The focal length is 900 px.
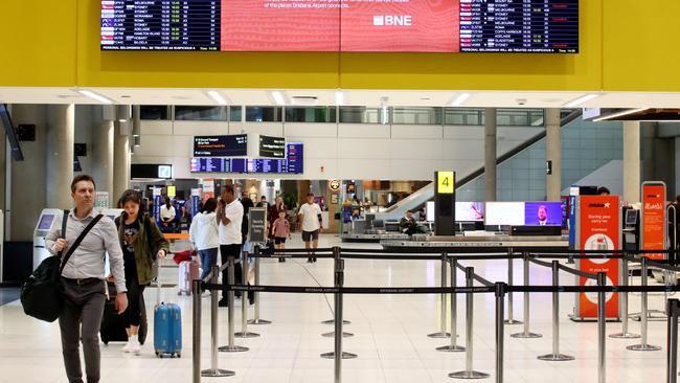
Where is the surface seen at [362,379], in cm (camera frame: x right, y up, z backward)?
(20, -166, -799)

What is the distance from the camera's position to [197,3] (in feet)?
29.1

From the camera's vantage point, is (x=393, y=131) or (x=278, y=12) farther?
(x=393, y=131)

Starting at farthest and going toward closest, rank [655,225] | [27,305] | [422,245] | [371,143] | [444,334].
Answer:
[371,143] → [422,245] → [655,225] → [444,334] → [27,305]

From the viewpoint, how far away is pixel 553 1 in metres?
8.91

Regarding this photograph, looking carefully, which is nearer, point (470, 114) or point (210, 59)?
point (210, 59)

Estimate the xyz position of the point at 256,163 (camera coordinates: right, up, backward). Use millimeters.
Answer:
(-3326, 1109, -36062)

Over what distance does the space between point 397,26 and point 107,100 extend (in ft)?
11.0

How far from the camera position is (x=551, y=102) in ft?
32.1

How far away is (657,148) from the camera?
39.9m

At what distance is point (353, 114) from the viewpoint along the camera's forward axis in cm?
3894

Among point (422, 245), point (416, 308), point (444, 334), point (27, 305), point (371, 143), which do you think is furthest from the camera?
point (371, 143)

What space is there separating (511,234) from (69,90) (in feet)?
63.6

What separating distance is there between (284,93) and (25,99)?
2.87 m

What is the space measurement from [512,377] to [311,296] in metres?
6.87

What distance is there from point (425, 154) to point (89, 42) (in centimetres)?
3072

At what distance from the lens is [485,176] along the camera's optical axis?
1485 inches

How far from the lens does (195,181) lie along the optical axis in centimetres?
4244

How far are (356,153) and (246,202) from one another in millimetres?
21952

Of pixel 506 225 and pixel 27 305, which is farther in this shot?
pixel 506 225

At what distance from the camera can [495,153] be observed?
37438 mm

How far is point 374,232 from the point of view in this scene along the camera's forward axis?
110ft

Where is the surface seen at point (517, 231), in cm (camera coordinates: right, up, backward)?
(521, -118, -2650)
